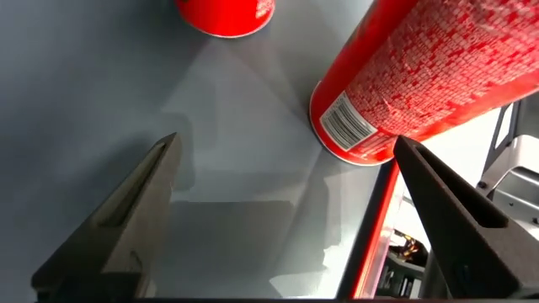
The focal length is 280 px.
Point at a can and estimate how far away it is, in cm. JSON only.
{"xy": [225, 18], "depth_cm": 15.9}
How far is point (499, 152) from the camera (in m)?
0.38
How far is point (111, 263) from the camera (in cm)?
6.8
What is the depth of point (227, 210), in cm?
15.0
